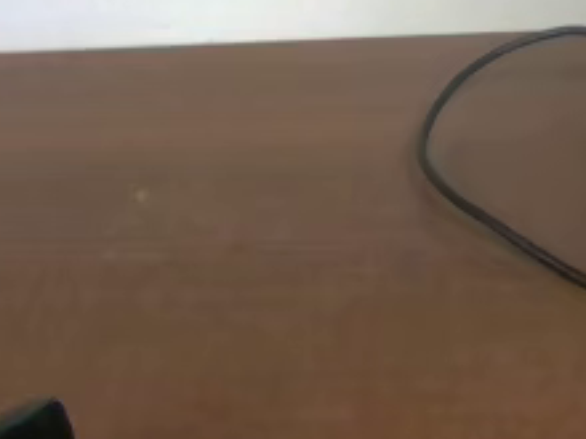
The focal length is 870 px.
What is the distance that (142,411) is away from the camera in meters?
0.355

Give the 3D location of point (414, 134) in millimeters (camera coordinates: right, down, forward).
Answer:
(70, -49, 500)

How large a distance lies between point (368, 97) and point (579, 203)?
0.172 metres

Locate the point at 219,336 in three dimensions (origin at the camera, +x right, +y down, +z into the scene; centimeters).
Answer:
(-2.8, 4.8, 38.4)

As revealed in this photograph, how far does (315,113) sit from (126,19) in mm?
184

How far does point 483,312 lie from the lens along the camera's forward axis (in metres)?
0.366

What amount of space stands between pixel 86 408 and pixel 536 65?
0.349 metres

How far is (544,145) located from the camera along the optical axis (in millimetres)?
472

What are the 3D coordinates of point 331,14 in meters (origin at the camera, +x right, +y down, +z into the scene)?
(0.028, -0.146, 0.617)

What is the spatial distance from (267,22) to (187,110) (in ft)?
0.354

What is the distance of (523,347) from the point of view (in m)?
0.345

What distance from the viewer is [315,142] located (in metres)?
0.510

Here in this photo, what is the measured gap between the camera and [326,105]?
1.793 ft

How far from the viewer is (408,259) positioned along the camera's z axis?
406 mm

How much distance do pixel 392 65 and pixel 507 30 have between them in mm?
95

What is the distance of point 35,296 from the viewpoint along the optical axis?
42.6 centimetres

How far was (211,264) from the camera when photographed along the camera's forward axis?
1.398 feet
